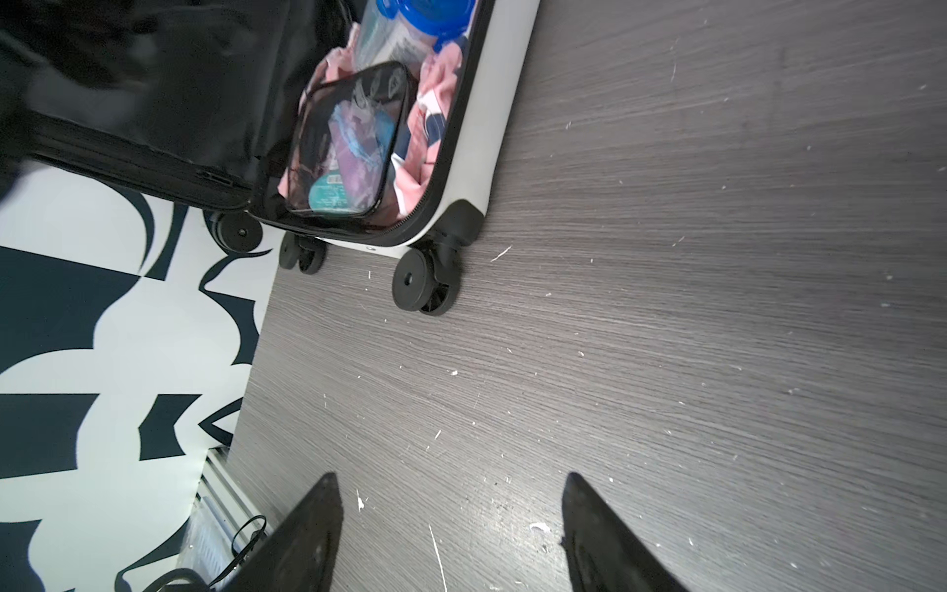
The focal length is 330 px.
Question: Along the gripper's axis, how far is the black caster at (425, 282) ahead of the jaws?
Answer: 21.4 cm

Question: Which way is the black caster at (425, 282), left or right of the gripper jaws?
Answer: Left

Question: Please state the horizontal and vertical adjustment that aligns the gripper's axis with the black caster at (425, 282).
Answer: Left: 2.4 cm, down: 3.7 cm

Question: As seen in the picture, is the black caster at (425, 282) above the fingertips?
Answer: Yes

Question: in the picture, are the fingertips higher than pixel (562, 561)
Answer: Yes

